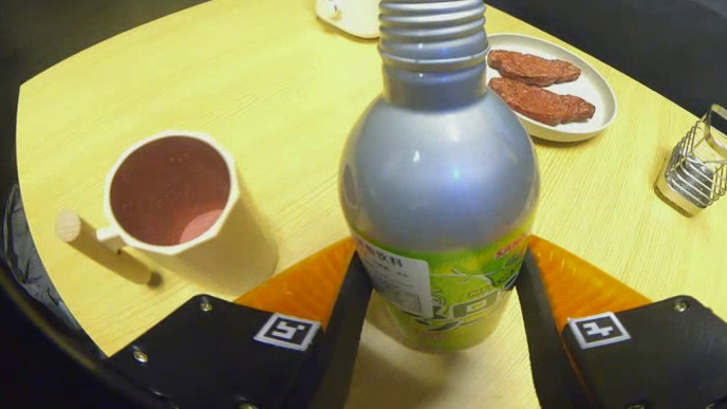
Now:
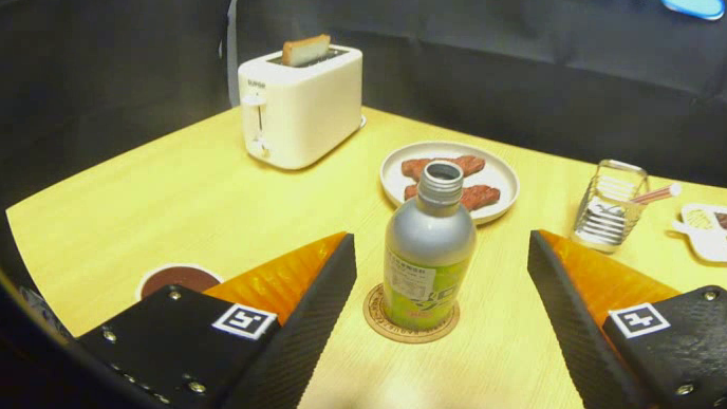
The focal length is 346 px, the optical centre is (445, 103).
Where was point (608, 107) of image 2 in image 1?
[716, 53]
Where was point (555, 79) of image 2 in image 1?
[670, 7]
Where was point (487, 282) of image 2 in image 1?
[561, 216]
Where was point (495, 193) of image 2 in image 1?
[589, 110]
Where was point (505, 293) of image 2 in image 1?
[581, 232]
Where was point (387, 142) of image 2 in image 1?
hidden
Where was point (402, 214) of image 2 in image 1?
moved
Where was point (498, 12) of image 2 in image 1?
out of view
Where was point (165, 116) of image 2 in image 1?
out of view
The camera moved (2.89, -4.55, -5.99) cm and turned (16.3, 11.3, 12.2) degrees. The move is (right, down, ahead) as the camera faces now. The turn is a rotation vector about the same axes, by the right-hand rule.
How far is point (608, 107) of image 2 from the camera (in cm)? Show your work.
In image 1: (716, 53)
Lens distortion: too large to triangulate
Depth by eye ≈ 56.9 cm
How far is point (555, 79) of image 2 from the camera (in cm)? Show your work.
In image 1: (670, 7)
Lens distortion: too large to triangulate
Depth by eye ≈ 59.5 cm
